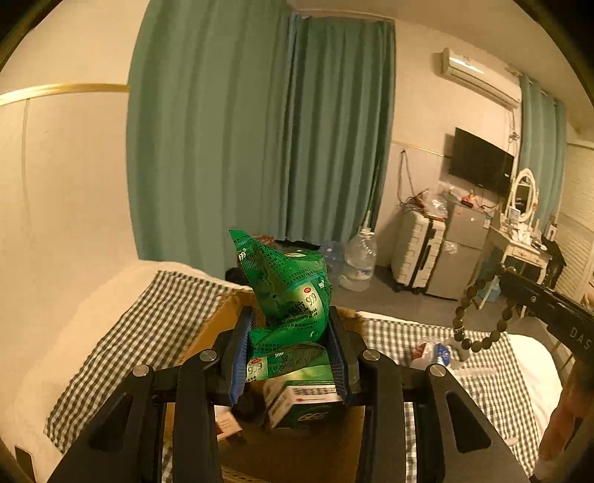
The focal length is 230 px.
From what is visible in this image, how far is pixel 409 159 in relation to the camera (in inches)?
63.03

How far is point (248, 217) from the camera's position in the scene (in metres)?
1.631

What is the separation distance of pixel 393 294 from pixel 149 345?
5.533 feet

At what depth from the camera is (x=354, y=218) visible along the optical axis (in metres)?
2.001

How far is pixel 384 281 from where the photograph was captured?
5.879ft

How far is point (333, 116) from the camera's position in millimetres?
1684

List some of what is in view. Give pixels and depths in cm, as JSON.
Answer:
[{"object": "green sachet pack", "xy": [287, 293], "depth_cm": 9.4}]

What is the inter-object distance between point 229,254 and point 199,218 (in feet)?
1.772

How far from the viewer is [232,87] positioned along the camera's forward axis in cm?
94.9

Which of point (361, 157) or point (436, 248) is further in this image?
point (361, 157)

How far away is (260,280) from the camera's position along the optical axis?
99 millimetres

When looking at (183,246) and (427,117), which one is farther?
(427,117)

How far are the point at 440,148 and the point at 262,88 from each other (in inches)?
58.67

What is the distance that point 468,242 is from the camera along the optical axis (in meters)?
1.342

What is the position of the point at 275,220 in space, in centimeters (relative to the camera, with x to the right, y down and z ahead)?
(-11.7, -30.6, 208.0)

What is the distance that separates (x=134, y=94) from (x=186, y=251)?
70.9 cm

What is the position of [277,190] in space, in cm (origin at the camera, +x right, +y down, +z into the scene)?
(-9.3, -56.4, 196.7)

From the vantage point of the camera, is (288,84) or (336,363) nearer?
(336,363)
